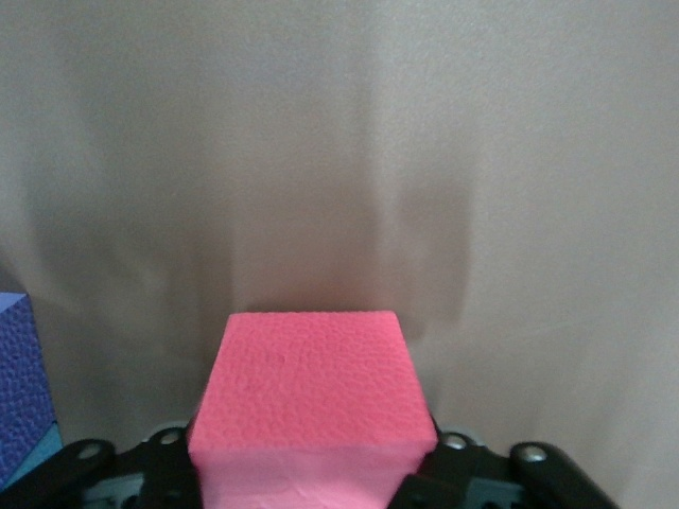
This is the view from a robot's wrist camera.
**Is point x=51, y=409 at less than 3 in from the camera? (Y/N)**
N.

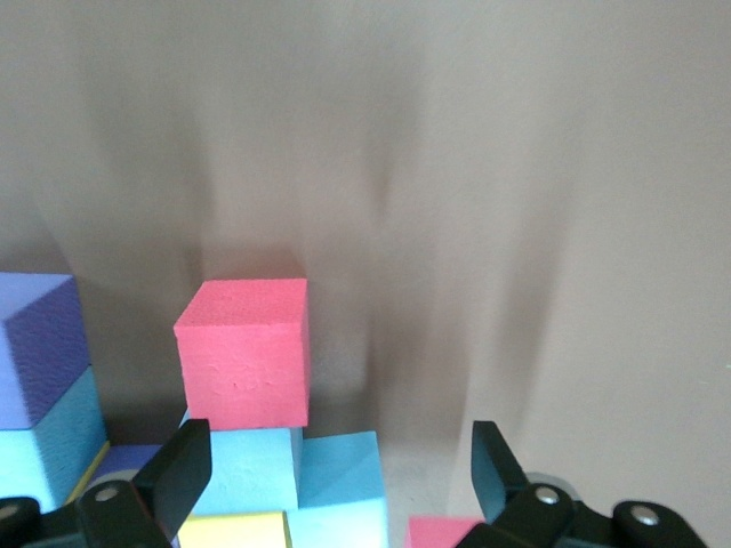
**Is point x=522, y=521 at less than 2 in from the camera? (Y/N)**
N.

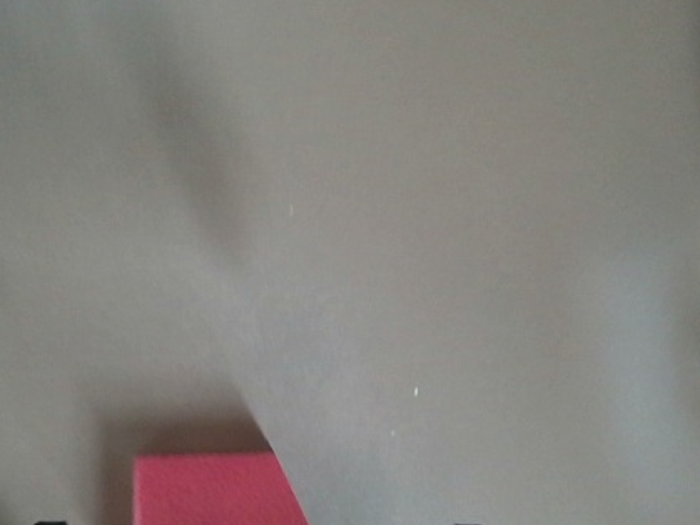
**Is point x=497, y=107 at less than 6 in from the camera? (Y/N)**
N.

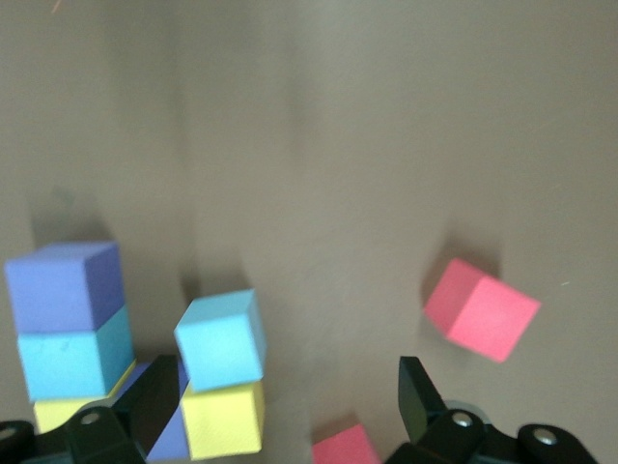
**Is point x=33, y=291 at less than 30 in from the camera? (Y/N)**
Y.

